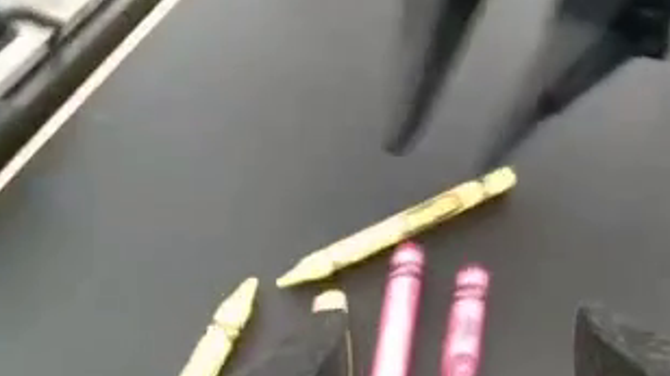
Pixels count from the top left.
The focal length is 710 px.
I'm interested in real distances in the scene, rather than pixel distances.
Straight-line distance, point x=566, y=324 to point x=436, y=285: 0.04 metres.
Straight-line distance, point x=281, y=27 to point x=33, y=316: 0.17 metres.
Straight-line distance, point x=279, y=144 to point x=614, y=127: 0.14 metres.
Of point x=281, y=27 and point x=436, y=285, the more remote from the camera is point x=281, y=27.
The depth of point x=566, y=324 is 0.22 metres.
